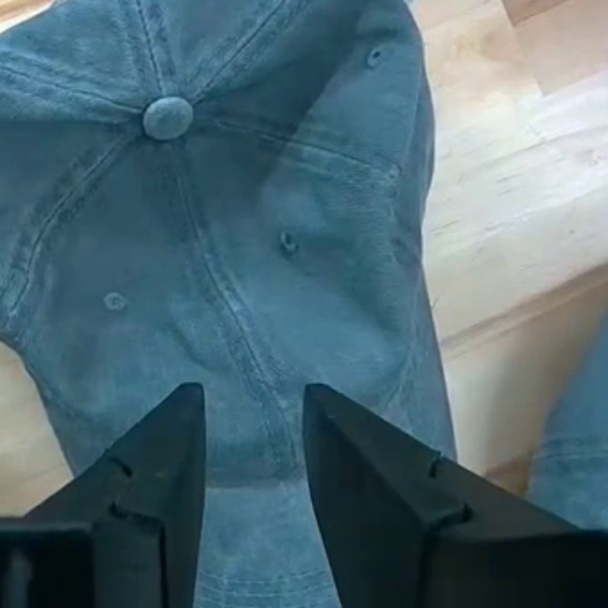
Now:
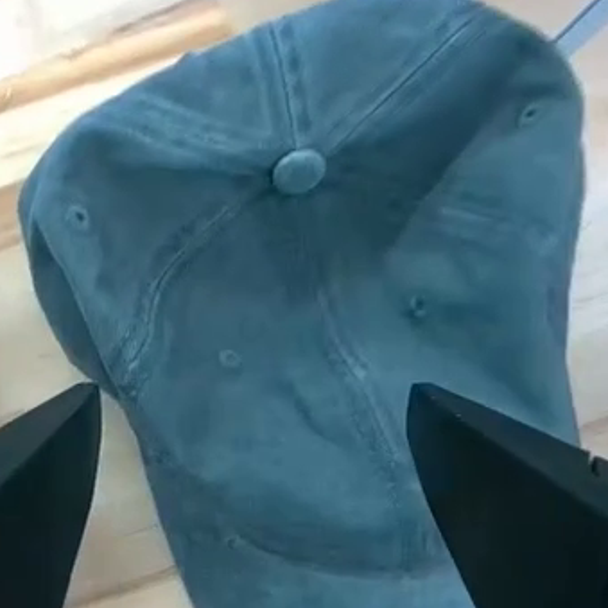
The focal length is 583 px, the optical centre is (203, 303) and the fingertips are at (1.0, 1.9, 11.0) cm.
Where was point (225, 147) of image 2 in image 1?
[92, 97]
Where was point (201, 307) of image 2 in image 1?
[86, 253]
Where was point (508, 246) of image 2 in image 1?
[358, 181]
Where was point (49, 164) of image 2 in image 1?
out of view
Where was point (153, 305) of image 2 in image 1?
[34, 255]
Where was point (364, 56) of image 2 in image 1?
[222, 3]
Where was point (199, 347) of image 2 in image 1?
[85, 292]
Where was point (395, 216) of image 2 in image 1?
[264, 156]
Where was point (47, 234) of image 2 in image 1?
out of view
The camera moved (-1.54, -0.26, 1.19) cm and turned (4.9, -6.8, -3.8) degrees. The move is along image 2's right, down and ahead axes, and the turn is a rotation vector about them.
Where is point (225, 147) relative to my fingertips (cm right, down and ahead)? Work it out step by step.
Same point in image 1: (92, 97)
Lens distortion: small
Corrected for the turn = (92, 97) rotated by (-4.9, 6.8, 3.8) degrees = (176, 150)
Shift in x = 176 − 225 = -49 px
Pixels from centre = 176 − 203 = -27 px
Depth = (focal length × move right − pixels from centre × move ahead) / shift = (583 × (-1.54) − (-27) × 1.19) / (-49) = (-897.82 − (-32.13)) / (-49) = -865.69 / (-49) = 17.7 cm
Right of the camera = (x − centre x) × depth / focal length = (225 − 203) × 17.7 / 583 = 0.7 cm
Down from the camera = (y − centre y) × depth / focal length = (147 − 303) × 17.7 / 583 = -4.7 cm
From the fingertips = (right, down, depth) − fingertips = (0.7, -4.7, 17.7) − (1.0, 1.9, 11.0) = (-0.3, -6.6, 6.7) cm
If I closed now, would that point be between the fingertips? no
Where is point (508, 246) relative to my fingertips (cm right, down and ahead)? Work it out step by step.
Same point in image 1: (358, 181)
Lens distortion: small
Corrected for the turn = (358, 181) rotated by (-4.9, 6.8, 3.8) degrees = (439, 242)
Shift in x = 439 − 508 = -69 px
Pixels from centre = 439 − 203 = 236 px
Depth = (focal length × move right − pixels from centre × move ahead) / shift = (583 × (-1.54) − 236 × 1.19) / (-69) = (-897.82 − 280.84) / (-69) = -1178.66 / (-69) = 17.1 cm
Right of the camera = (x − centre x) × depth / focal length = (508 − 203) × 17.1 / 583 = 8.9 cm
Down from the camera = (y − centre y) × depth / focal length = (246 − 303) × 17.1 / 583 = -1.7 cm
From the fingertips = (right, down, depth) − fingertips = (8.9, -1.7, 17.1) − (1.0, 1.9, 11.0) = (7.9, -3.6, 6.1) cm
If I closed now, would that point be between the fingertips? no
